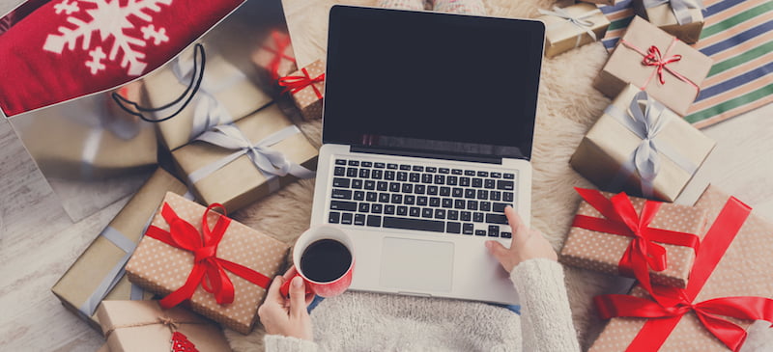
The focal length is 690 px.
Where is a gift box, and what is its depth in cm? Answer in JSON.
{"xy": [206, 262], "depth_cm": 104.4}
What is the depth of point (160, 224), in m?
1.043
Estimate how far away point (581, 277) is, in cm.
116.2
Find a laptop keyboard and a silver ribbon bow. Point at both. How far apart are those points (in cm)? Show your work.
Laptop keyboard: at (420, 199), depth ≈ 105.4 cm
Silver ribbon bow: at (254, 152), depth ≈ 111.5 cm
Gap in the image plane ≈ 27.4 cm
Depth gap = 111.5 - 105.4 = 6.1 cm
Total distance = √(gap in the image plane² + depth gap²) = √(27.4² + 6.1²) = 28.1 cm
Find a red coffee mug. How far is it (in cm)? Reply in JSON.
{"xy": [316, 284], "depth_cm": 87.8}
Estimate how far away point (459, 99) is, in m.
1.022
